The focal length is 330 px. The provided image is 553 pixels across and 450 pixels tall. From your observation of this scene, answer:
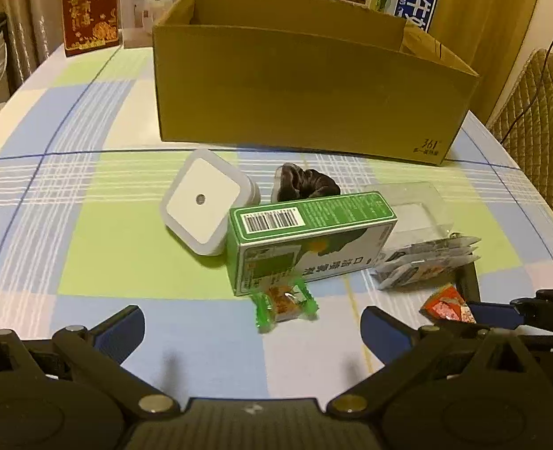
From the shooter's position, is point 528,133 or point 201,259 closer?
point 201,259

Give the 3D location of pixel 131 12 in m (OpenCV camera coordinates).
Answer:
(-0.242, -0.368, 0.442)

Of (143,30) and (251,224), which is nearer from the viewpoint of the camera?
(251,224)

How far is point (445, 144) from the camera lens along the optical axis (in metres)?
0.35

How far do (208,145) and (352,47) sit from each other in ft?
0.57

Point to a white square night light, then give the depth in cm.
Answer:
[202,207], 22.8 cm

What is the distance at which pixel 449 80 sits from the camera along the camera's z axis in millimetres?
284

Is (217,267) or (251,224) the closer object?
(251,224)

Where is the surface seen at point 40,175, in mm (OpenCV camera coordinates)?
(-239, -51, 272)

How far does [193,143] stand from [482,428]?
33.9 cm

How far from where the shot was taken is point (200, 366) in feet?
0.61

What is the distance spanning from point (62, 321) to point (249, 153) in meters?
0.24

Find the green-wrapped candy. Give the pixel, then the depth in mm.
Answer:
(284, 304), 211 mm

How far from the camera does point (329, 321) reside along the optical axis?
8.75 inches

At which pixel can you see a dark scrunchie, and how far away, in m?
(306,182), 0.273 m

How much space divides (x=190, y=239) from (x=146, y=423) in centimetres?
18.2

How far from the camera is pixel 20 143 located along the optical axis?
0.30 meters

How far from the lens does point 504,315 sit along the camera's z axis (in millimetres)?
194

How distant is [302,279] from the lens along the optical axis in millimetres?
230

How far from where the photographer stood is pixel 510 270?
11.08 inches
